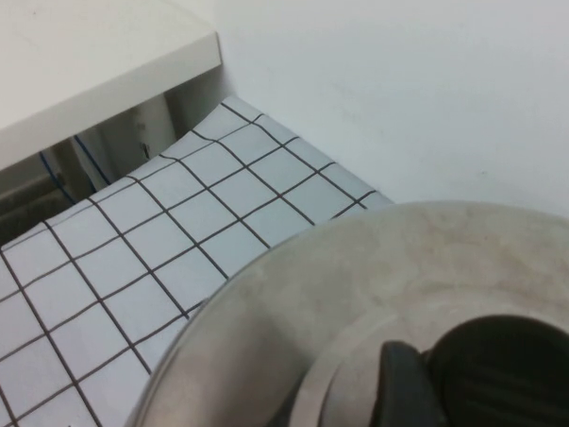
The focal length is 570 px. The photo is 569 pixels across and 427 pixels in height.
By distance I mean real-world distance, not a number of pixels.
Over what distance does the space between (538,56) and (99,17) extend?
17.19 inches

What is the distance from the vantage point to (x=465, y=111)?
364 millimetres

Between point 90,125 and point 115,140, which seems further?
point 115,140

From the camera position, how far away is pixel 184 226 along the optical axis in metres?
0.46

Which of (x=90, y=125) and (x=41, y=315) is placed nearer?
(x=41, y=315)

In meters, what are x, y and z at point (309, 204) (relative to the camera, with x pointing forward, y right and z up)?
(0.469, 0.021, 0.007)

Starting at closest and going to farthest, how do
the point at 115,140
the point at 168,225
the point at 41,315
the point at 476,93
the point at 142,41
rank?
the point at 476,93 → the point at 41,315 → the point at 168,225 → the point at 142,41 → the point at 115,140

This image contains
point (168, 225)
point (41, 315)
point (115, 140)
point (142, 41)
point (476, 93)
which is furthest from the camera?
point (115, 140)

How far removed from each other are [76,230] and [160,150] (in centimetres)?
17.9

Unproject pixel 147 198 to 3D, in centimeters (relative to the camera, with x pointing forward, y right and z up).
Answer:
(48.8, -11.6, 1.2)

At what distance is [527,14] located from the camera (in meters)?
0.30

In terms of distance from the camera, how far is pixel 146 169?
20.34 inches

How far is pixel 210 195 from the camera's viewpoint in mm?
486

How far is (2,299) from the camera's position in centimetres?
42.1

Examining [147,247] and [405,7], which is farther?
[147,247]

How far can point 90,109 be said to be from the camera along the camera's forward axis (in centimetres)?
50.3

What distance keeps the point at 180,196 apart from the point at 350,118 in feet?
0.51

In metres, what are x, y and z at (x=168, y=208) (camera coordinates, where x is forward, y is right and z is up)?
(0.478, -0.097, 0.004)

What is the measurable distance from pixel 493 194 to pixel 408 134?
0.247 feet

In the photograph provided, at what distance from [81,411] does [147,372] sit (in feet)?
0.15

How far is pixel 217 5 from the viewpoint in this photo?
53.7 cm

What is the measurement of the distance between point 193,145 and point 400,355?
1.491 ft

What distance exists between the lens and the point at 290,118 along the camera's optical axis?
0.53 m
